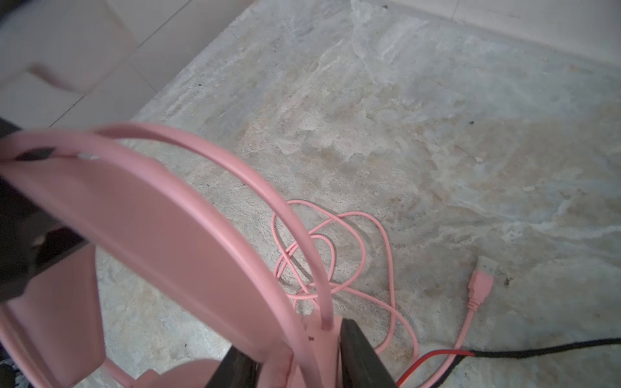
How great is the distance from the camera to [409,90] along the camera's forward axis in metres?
0.307

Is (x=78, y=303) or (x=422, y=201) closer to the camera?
(x=78, y=303)

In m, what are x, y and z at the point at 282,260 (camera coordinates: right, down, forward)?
(-0.020, 0.059, 0.265)

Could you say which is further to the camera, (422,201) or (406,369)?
(422,201)

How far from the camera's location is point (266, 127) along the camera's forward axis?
339mm

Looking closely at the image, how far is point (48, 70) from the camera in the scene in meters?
0.357

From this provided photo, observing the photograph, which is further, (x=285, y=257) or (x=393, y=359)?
(x=285, y=257)

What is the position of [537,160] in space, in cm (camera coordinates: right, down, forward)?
(26.4, -5.0, 24.1)

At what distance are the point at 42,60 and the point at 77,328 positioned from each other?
0.452m

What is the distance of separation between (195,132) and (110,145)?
0.348m

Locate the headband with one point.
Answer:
(188, 235)

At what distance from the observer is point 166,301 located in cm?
27.9

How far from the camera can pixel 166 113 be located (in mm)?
401

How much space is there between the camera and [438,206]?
0.248 meters

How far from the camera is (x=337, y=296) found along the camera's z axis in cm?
23.9

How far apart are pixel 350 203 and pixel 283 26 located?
0.363m

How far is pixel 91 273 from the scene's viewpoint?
138 millimetres

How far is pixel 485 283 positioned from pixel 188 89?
1.699 feet
